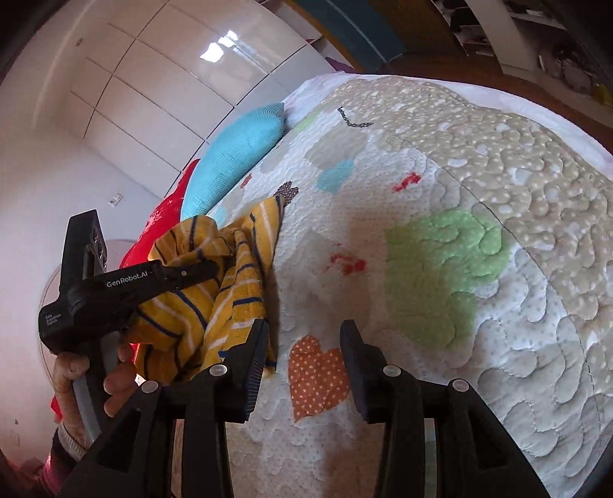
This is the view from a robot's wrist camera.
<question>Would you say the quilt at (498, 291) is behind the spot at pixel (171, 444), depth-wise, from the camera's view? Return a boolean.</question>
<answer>true</answer>
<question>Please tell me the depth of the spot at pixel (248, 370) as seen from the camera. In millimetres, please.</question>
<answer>~81 mm</answer>
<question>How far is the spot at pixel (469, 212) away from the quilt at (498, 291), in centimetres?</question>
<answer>~5.7 cm</answer>
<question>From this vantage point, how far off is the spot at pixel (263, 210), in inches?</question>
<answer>~11.7 in</answer>
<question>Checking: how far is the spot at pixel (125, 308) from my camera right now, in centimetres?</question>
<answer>~15.3 cm</answer>
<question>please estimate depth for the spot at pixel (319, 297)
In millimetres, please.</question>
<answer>~183 mm</answer>
